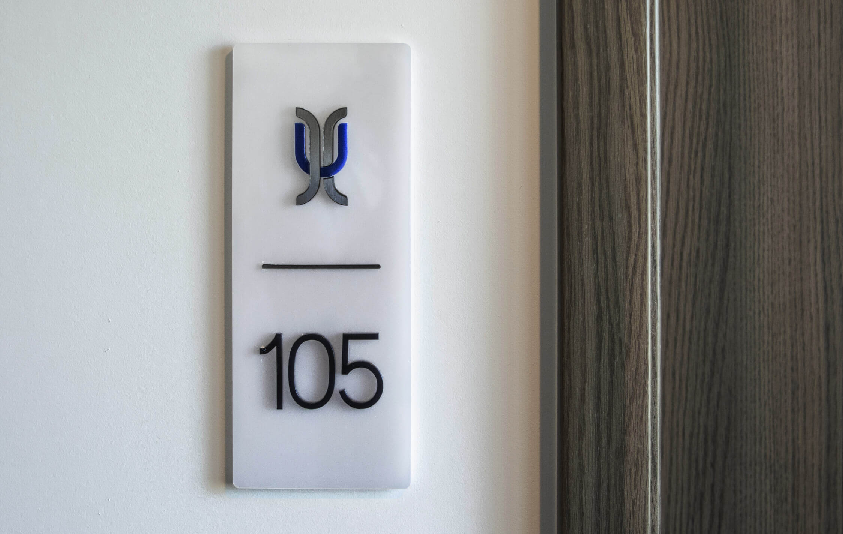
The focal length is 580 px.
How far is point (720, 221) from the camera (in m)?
0.256
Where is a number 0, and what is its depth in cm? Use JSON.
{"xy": [293, 374], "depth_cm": 32.9}
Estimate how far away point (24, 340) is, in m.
0.344
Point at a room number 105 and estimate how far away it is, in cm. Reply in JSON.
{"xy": [331, 370], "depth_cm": 32.7}
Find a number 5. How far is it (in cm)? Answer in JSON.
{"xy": [356, 365], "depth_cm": 32.9}
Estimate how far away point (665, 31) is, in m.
0.268
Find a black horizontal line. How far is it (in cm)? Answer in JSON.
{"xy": [320, 266], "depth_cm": 32.9}
